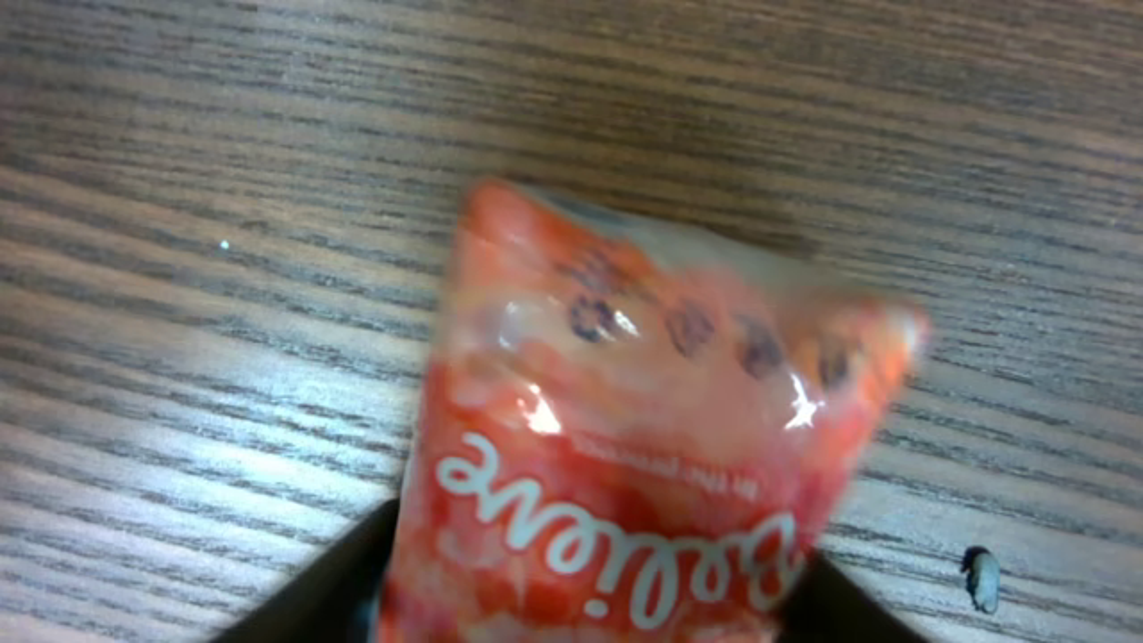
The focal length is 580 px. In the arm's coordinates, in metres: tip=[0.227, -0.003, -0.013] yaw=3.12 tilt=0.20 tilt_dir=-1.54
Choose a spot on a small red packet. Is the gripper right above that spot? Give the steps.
Small red packet: at (665, 374)
Where the gripper would land: (567, 513)
Gap right in the picture ≈ 0.012 m
Gap up in the picture ≈ 0.034 m
Picture right, in the arm's axes = (cos(yaw), sin(yaw)) = (cos(3.12), sin(3.12)) = (-1.000, 0.022)
Picture up, in the arm's axes = (-sin(yaw), cos(yaw)) = (-0.022, -1.000)
Move = gap right × picture right + gap up × picture up = 0.012 × (-1.000, 0.022) + 0.034 × (-0.022, -1.000) = (-0.013, -0.034) m
Target = tip + move = (0.227, -0.003) + (-0.013, -0.034) = (0.214, -0.037) m
Distance to move = √((-0.013)² + (-0.034)²) = 0.036 m
Lined up (within 0.02 m)? 0.036 ≥ 0.02, so no
